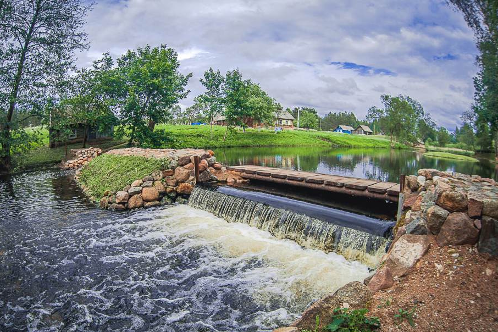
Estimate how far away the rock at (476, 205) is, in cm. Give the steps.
Edge pixels: (474, 196), (474, 217)
Actual size ≈ 29.8 cm
Apparent size = 217 − 196 = 21 px
Focal length ≈ 270 px
Depth = focal length × actual size / apparent size = 270 × 29.8 / 21 = 383.1 cm
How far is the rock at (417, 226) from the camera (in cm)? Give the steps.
Edge pixels: (405, 227), (427, 228)
Actual size ≈ 35.2 cm
Apparent size = √((427 − 405)² + (228 − 227)²) = 22 px
Depth = focal length × actual size / apparent size = 270 × 35.2 / 22 = 432.0 cm
